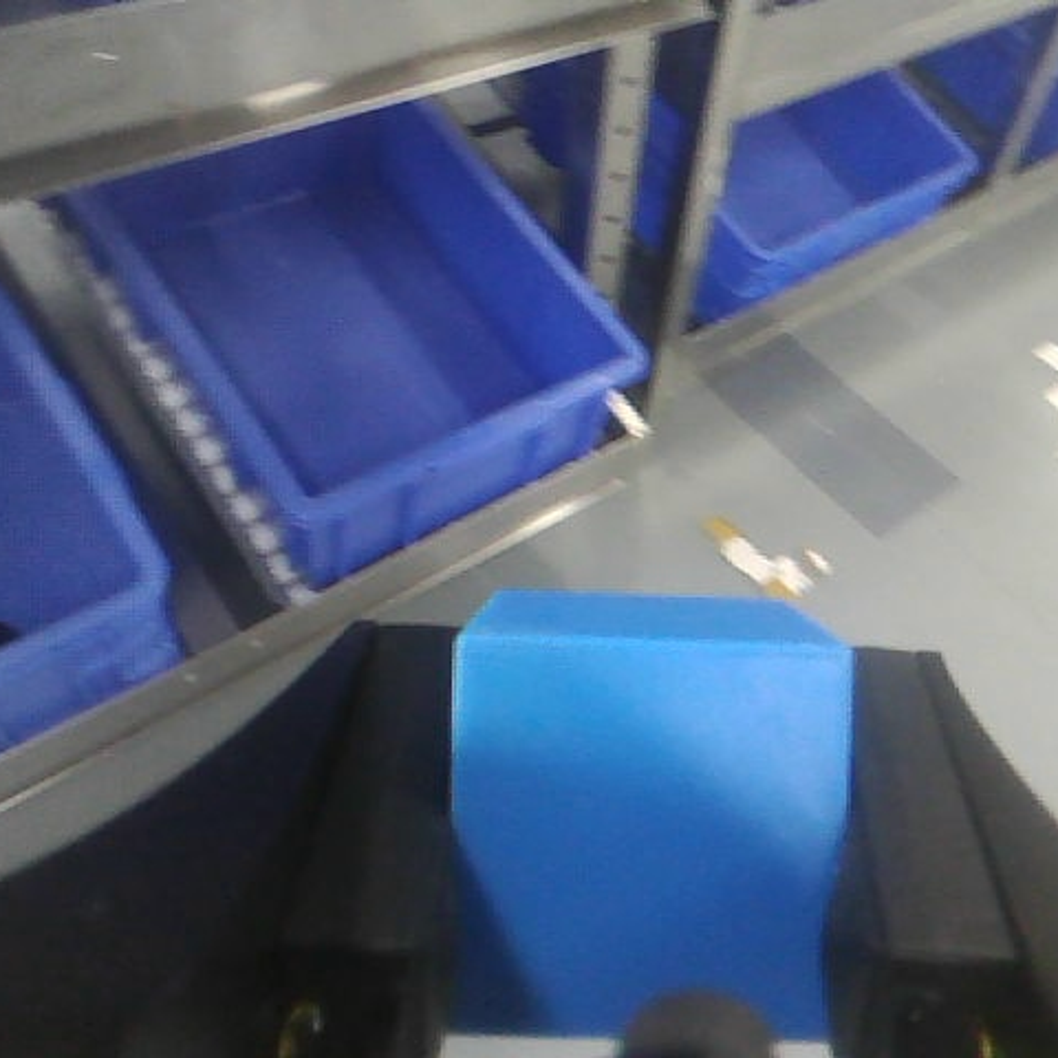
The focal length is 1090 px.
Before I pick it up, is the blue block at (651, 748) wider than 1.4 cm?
yes
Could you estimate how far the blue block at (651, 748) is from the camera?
around 9.9 cm
